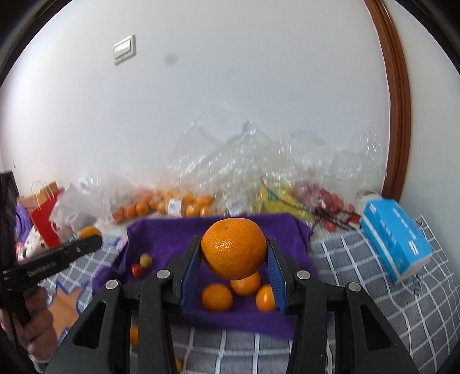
Let's figure out how wide the bigger dimpled mandarin at pixel (233, 248) is.
Answer:
Around 1.7 inches
How far is it from the bigger dimpled mandarin at pixel (233, 248) over to the purple towel at pixel (161, 242)?
Answer:
Around 11.7 inches
